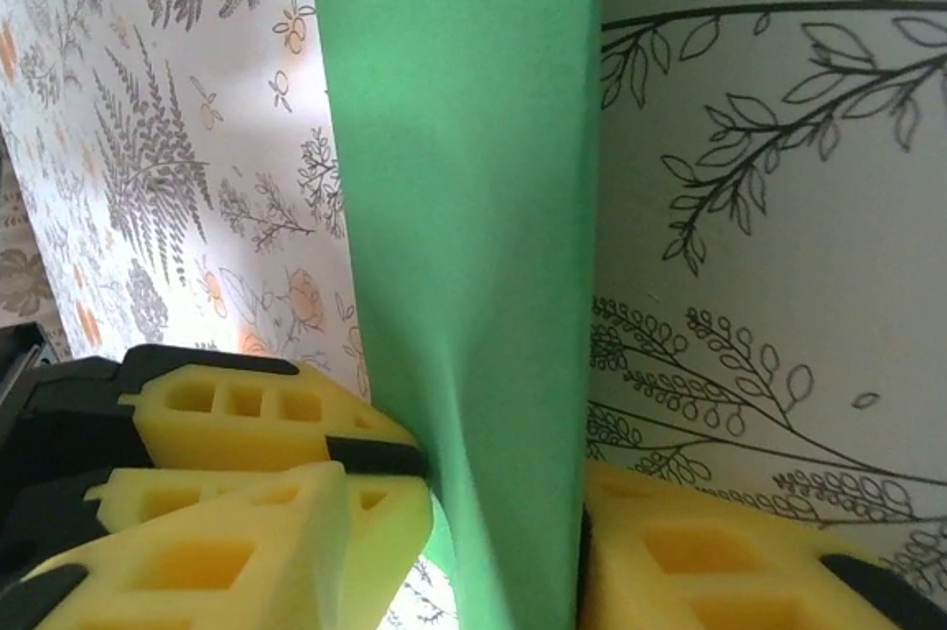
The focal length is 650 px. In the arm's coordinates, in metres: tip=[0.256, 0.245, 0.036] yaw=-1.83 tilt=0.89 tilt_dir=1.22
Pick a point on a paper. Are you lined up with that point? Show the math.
Paper: pixel (461, 178)
Where the gripper would land, going straight down: (459, 481)
Gap right in the image ≈ -0.007 m
Gap up in the image ≈ 0.044 m
Image right, in the arm's axes = (cos(yaw), sin(yaw)) = (cos(-1.83), sin(-1.83)) = (-0.256, -0.967)
Image up, in the arm's axes = (-sin(yaw), cos(yaw)) = (0.967, -0.256)
Move = gap right × image right + gap up × image up = -0.007 × (-0.256, -0.967) + 0.044 × (0.967, -0.256) = (0.044, -0.004) m
Target = tip + move = (0.256, 0.245) + (0.044, -0.004) = (0.300, 0.241) m
Distance to move = √(0.044² + (-0.004)²) = 0.044 m
Lined up (within 0.02 m)? 0.044 ≥ 0.02, so no
